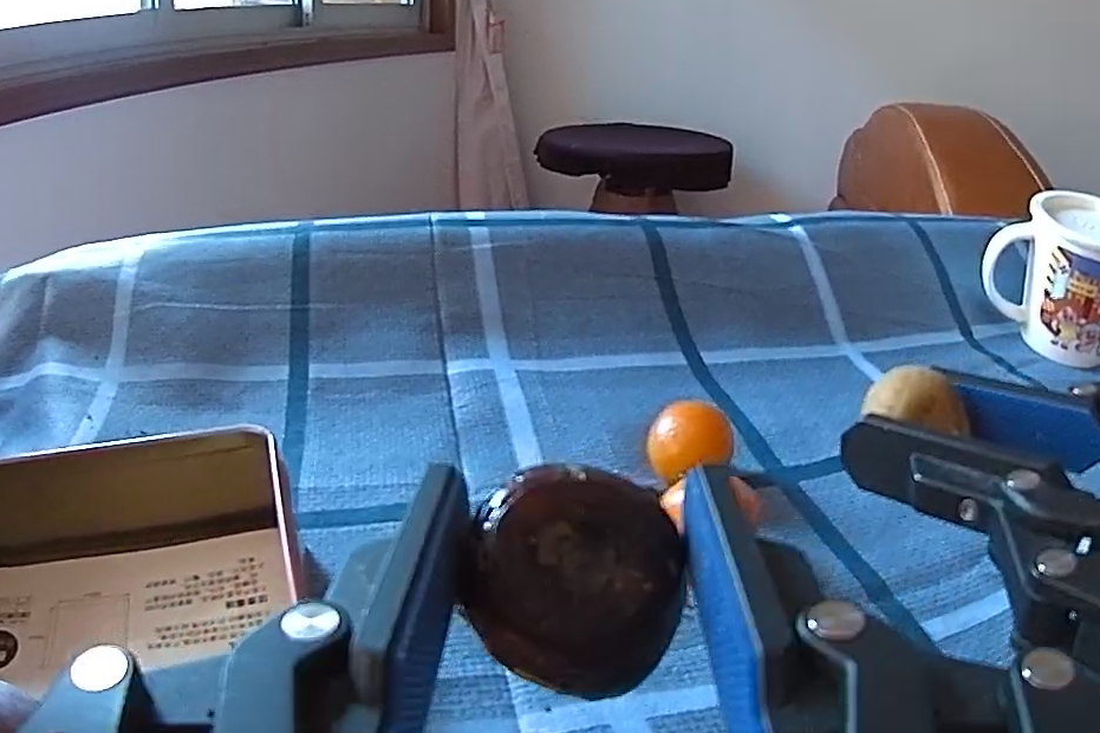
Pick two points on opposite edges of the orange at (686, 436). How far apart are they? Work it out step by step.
Actual size ≈ 3.7 cm
Opposite edges: (646, 450), (729, 422)
Apparent size = √((729 − 646)² + (450 − 422)²) = 88 px
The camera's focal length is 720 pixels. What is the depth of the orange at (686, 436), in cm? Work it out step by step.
Distance from the camera = focal length × actual size ÷ apparent size = 720 × 3.7 ÷ 88 = 30.3 cm
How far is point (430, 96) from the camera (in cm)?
224.5
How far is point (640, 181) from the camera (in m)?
2.091
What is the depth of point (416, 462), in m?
0.296
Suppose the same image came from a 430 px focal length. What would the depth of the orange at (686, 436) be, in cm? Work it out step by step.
Distance from the camera = focal length × actual size ÷ apparent size = 430 × 3.7 ÷ 88 = 18.1 cm
